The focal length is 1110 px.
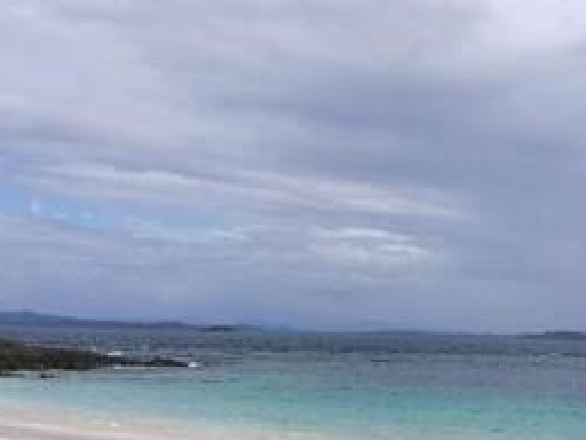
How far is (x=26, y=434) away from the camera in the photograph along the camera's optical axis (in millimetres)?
26476

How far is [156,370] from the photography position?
237 feet

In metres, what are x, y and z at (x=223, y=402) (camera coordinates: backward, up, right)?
(-43.98, -7.23, -2.73)

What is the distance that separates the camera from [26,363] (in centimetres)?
6834

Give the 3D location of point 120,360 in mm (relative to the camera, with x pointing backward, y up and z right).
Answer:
(-79957, -10080, -12199)

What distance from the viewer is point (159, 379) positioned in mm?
60695

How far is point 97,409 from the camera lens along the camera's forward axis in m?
38.9

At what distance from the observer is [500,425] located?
35856 mm

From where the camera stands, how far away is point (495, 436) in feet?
104

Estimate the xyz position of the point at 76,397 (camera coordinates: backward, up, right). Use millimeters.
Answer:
(-44524, -7052, -8493)

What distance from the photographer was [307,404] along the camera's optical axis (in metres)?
43.9

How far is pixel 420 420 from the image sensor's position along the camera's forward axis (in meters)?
37.1
